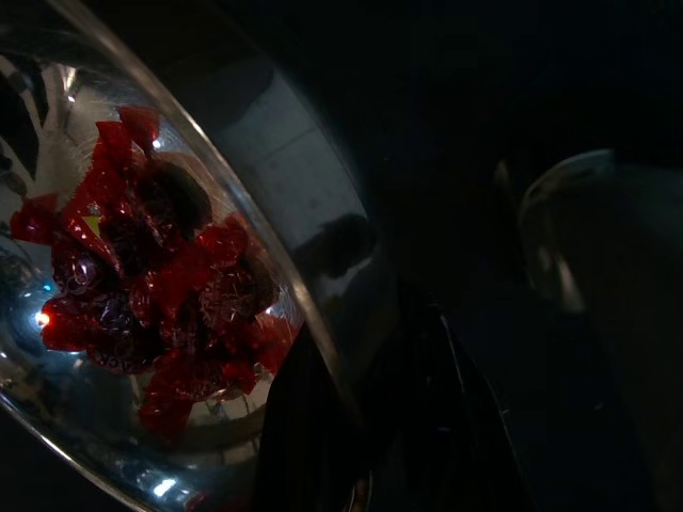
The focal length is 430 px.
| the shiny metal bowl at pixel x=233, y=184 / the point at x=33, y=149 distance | 12.9 cm |
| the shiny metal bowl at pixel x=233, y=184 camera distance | 5.9 cm |
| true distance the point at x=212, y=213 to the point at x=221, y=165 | 7.2 cm |
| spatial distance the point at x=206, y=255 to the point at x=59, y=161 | 6.3 cm |
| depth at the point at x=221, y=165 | 5.8 cm |
